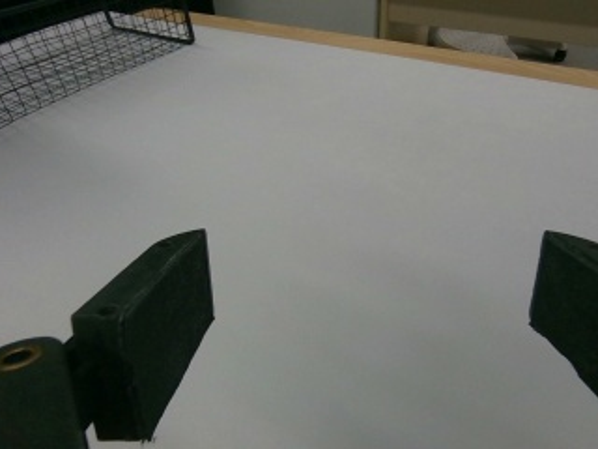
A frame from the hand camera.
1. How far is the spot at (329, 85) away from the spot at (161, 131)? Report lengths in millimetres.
153 millimetres
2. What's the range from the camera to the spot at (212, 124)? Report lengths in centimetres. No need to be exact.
34 centimetres
